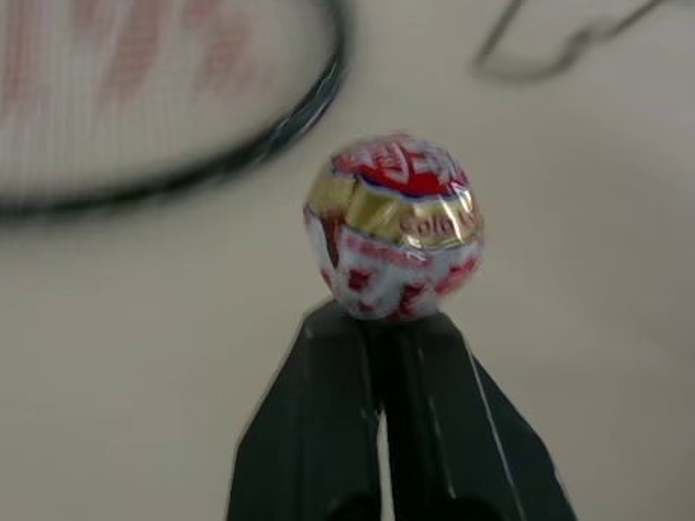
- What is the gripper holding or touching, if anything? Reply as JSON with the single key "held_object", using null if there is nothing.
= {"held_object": "wrapped lollipop"}
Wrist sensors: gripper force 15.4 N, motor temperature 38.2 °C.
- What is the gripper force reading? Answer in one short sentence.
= The gripper force is 15.4 N.
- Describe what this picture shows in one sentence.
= A round sweet in a shiny printed wrapper is at the tips of a gripper above a pale surface, with part of a strung racket and a bent thin wire-like object blurred behind it.
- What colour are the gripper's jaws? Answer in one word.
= Black
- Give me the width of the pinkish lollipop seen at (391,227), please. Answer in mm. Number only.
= 22
